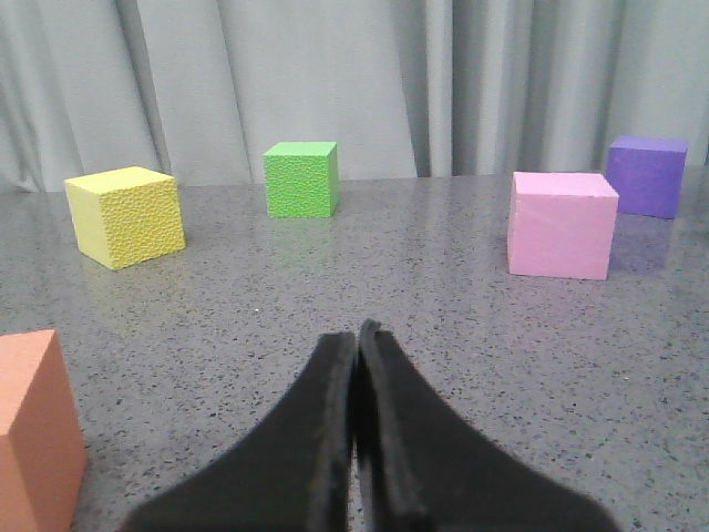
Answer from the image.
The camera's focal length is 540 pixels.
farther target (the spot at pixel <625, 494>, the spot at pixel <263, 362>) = The spot at pixel <263, 362>.
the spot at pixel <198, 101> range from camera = 23 inches.
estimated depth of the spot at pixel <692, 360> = 11 inches.
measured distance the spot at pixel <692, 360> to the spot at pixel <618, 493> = 4 inches.
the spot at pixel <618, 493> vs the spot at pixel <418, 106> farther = The spot at pixel <418, 106>.
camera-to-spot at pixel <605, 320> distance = 13 inches.
